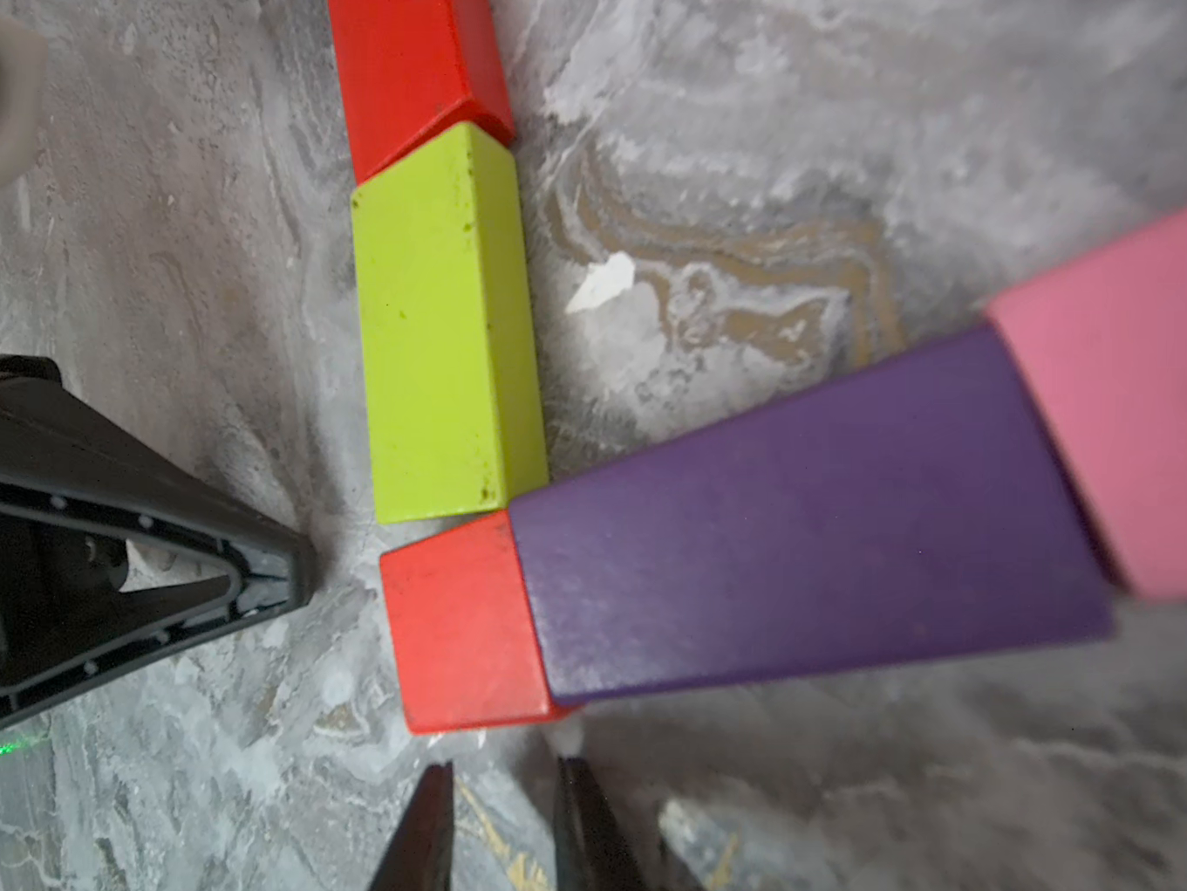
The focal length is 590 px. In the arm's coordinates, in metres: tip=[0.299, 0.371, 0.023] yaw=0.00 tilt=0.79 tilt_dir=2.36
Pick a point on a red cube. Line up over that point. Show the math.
Red cube: pixel (464, 622)
Spot straight below the gripper: (541, 779)
Offset right in the picture ~ -0.005 m
Offset up in the picture ~ 0.027 m
Picture right, in the arm's axes = (cos(yaw), sin(yaw)) = (cos(0.00), sin(0.00)) = (1.000, 0.000)
Picture up, in the arm's axes = (-sin(yaw), cos(yaw)) = (0.000, 1.000)
Move = offset right * picture right + offset up * picture up = -0.005 * (1.000, 0.000) + 0.027 * (0.000, 1.000) = (-0.005, 0.027) m
Goal = tip + move = (0.299, 0.371) + (-0.005, 0.027) = (0.294, 0.398) m
Distance to move = sqrt((-0.005)**2 + 0.027**2) = 0.027 m
Already lined up (within 0.02 m)? 0.027 >= 0.02, so no
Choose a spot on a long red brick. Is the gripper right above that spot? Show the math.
Long red brick: pixel (409, 49)
Spot straight below the gripper: (541, 779)
Offset right in the picture ~ -0.017 m
Offset up in the picture ~ 0.119 m
Picture right, in the arm's axes = (cos(yaw), sin(yaw)) = (cos(0.00), sin(0.00)) = (1.000, 0.000)
Picture up, in the arm's axes = (-sin(yaw), cos(yaw)) = (0.000, 1.000)
Move = offset right * picture right + offset up * picture up = -0.017 * (1.000, 0.000) + 0.119 * (0.000, 1.000) = (-0.017, 0.119) m
Goal = tip + move = (0.299, 0.371) + (-0.017, 0.119) = (0.282, 0.490) m
Distance to move = sqrt((-0.017)**2 + 0.119**2) = 0.120 m
Lined up (within 0.02 m)? 0.120 >= 0.02, so no
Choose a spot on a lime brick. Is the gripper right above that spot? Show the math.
Lime brick: pixel (446, 328)
Spot straight below the gripper: (541, 779)
Offset right in the picture ~ -0.009 m
Offset up in the picture ~ 0.071 m
Picture right, in the arm's axes = (cos(yaw), sin(yaw)) = (cos(0.00), sin(0.00)) = (1.000, 0.000)
Picture up, in the arm's axes = (-sin(yaw), cos(yaw)) = (0.000, 1.000)
Move = offset right * picture right + offset up * picture up = -0.009 * (1.000, 0.000) + 0.071 * (0.000, 1.000) = (-0.009, 0.071) m
Goal = tip + move = (0.299, 0.371) + (-0.009, 0.071) = (0.290, 0.442) m
Distance to move = sqrt((-0.009)**2 + 0.071**2) = 0.072 m
Lined up (within 0.02 m)? 0.072 >= 0.02, so no
